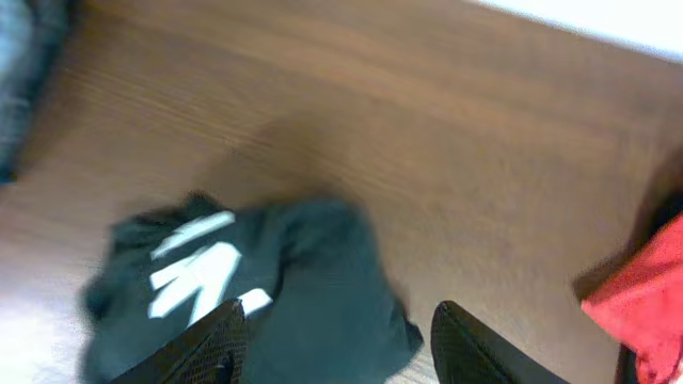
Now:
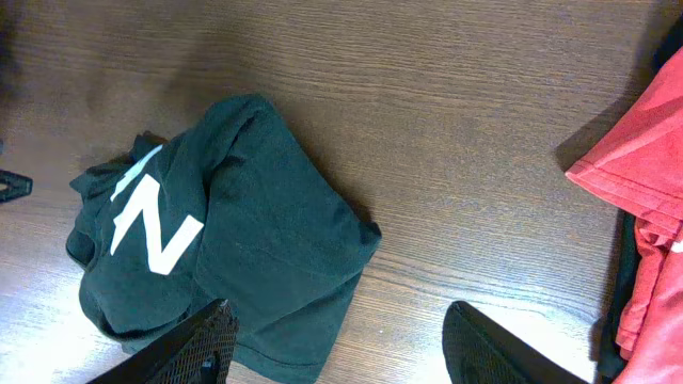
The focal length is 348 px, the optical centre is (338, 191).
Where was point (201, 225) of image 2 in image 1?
[268, 300]
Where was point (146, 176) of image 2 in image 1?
[223, 244]
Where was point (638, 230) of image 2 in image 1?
[639, 368]
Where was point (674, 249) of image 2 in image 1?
out of view
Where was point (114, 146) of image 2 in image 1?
[163, 198]
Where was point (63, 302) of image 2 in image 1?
[47, 358]
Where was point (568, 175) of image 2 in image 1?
[582, 307]
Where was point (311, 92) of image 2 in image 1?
[370, 189]
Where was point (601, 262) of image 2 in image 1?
out of view
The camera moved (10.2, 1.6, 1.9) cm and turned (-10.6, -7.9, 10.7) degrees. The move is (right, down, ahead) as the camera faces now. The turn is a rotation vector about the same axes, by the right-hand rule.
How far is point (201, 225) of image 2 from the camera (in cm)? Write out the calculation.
In image 1: (268, 300)
Lens distortion: small
Corrected for the turn = (268, 300) rotated by (10.6, 7.9, -10.7) degrees = (333, 238)
Disparity in x = 333 - 201 = 132 px
Pixels from centre = 333 - 338 = -5 px
Depth = (focal length * move right - pixels from centre * move ahead) / disparity = (348 * 10.2 - (-5) * 1.9) / 132 = (3549.6 - (-9.5)) / 132 = 3559.1 / 132 = 27.0 cm
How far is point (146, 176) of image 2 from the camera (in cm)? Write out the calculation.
In image 1: (223, 244)
Lens distortion: small
Corrected for the turn = (223, 244) rotated by (10.6, 7.9, -10.7) degrees = (281, 194)
Disparity in x = 281 - 146 = 135 px
Pixels from centre = 281 - 338 = -57 px
Depth = (focal length * move right - pixels from centre * move ahead) / disparity = (348 * 10.2 - (-57) * 1.9) / 135 = (3549.6 - (-108.3)) / 135 = 3657.9 / 135 = 27.1 cm
